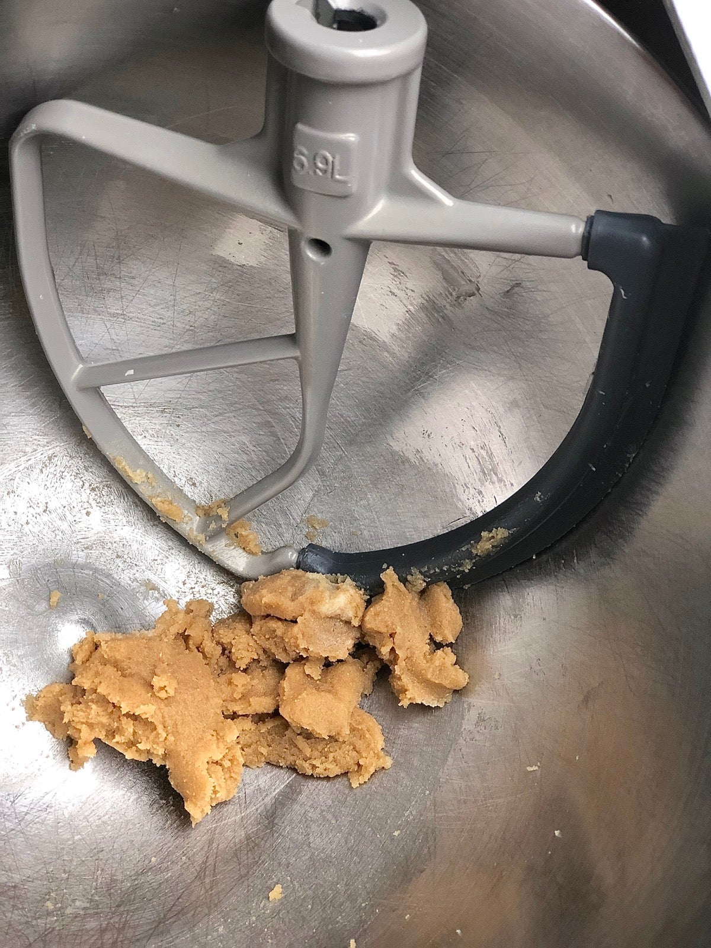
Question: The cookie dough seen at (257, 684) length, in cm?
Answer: Roughly 12.0 centimeters at its longest.

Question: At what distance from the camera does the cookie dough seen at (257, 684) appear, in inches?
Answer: Depth: 15.8 inches.

